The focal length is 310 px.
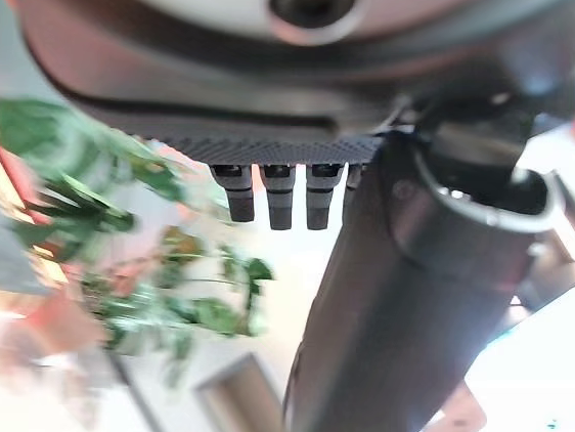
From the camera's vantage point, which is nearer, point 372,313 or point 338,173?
point 372,313

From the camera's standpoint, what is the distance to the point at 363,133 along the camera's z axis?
0.06m

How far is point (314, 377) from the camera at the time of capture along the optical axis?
78 mm

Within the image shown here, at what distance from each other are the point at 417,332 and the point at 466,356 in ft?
0.05

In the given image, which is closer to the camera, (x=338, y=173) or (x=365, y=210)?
(x=365, y=210)

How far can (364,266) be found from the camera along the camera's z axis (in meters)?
0.06

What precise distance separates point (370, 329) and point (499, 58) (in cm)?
5.3

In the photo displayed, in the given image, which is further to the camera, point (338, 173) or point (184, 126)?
point (338, 173)

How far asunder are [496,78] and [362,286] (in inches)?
1.72

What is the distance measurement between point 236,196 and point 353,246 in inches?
3.82

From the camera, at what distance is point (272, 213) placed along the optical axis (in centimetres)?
16.7

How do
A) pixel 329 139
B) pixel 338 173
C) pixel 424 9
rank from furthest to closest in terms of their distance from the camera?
pixel 338 173
pixel 329 139
pixel 424 9

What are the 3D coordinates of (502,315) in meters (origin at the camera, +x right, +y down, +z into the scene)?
(0.043, 0.020, 0.059)

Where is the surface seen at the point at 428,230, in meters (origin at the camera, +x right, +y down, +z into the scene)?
(0.024, 0.003, 0.052)

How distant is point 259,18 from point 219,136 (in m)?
0.02

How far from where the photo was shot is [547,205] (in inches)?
2.17

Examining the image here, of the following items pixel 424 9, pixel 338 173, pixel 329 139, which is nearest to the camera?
pixel 424 9

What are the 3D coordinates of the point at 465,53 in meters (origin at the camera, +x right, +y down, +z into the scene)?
(0.028, -0.025, 0.049)

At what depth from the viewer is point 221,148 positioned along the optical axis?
81mm

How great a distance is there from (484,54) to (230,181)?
0.349 ft

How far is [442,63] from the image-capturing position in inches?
2.00

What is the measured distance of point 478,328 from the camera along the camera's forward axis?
5.9 centimetres

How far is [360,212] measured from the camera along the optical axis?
0.07 metres
